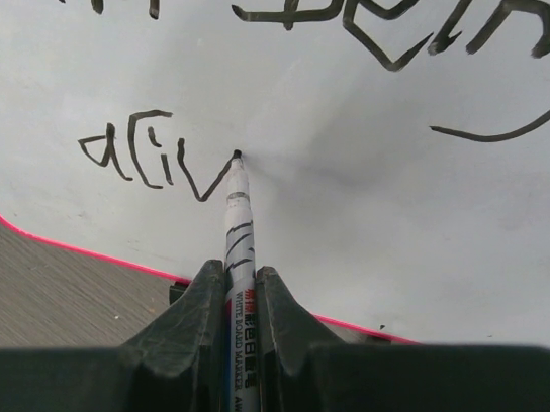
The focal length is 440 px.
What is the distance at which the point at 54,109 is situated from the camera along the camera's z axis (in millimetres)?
186

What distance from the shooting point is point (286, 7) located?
0.409 feet

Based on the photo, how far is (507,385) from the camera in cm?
3.3

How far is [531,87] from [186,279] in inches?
9.35

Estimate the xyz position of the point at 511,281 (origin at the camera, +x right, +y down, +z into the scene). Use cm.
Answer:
(10.8, 3.5, 20.4)

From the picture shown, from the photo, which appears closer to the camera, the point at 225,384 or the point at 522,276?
the point at 225,384

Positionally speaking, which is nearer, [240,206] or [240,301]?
[240,301]

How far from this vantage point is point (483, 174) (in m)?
0.155

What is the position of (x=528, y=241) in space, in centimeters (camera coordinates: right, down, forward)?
(10.0, 1.4, 17.8)

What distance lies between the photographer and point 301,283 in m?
0.263

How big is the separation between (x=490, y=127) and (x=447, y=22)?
3.9 centimetres

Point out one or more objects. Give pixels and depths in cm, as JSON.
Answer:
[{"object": "whiteboard marker", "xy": [238, 236], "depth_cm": 14.5}, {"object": "board", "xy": [393, 227], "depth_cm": 19.3}]

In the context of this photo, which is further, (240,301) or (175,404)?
(240,301)

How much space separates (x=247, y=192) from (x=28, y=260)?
10.20 inches

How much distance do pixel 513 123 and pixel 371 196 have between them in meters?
0.059

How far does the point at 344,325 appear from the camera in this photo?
0.982ft

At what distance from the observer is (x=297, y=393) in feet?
0.143

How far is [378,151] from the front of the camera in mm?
159
